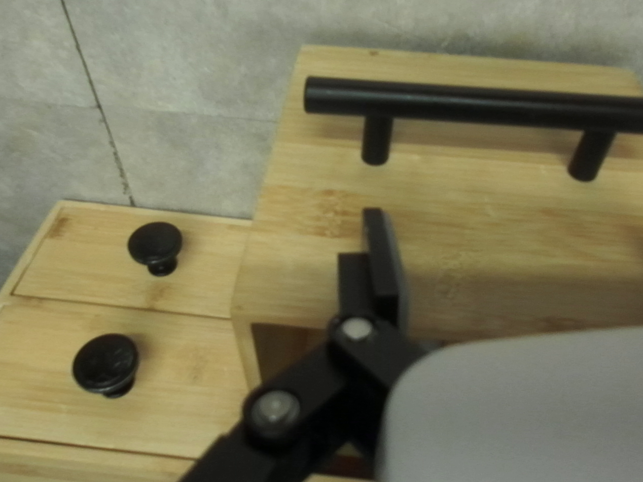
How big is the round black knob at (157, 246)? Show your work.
Real span ≈ 2.9 cm
Edges: (143, 264), (174, 226)
Span in pixels = √((174 - 143)² + (264 - 226)²) = 49 px
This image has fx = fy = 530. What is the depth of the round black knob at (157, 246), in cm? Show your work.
Distance = focal length · real span / span in pixels = 530 · 2.9 / 49 = 31.4 cm
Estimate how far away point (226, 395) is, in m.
0.27
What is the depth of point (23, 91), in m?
0.30
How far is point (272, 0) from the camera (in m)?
0.25
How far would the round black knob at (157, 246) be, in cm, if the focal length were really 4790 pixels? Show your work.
Distance = focal length · real span / span in pixels = 4790 · 2.9 / 49 = 283.5 cm
